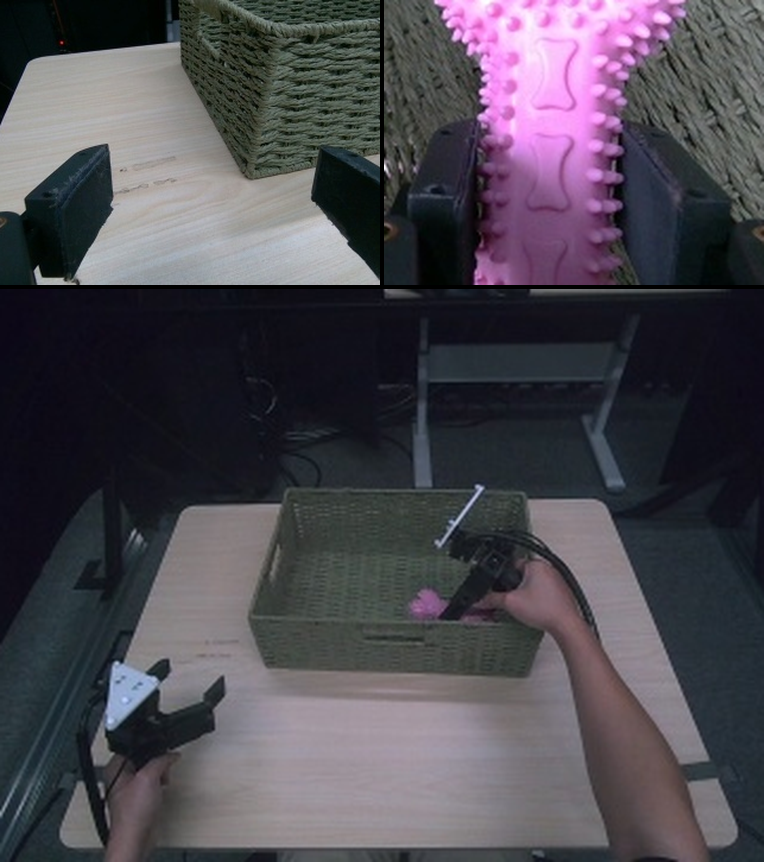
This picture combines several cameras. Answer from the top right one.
Guess how far the pink spiky bone-shaped toy located at (551, 113) is from the lens. Roughly is fine. Tell me briefly.
Answer:
Estimated at 8 cm.
Which of the two, the surface at (564, 144) or the surface at (754, 24), is further from the camera? Tell me briefly.
Answer:
I think the surface at (754, 24).
Distance of the surface at (503, 74) from the lens? Roughly is fine. Tell me briefly.
Answer:
Maybe 8 cm.
So how far away from us is the surface at (564, 2) in this picture? Roughly is fine. Tell me briefly.
Answer:
About 8 cm.
How far away from the viewer does the surface at (585, 32) sit? Roughly is fine. Tell me briefly.
Answer:
8 cm from the camera.
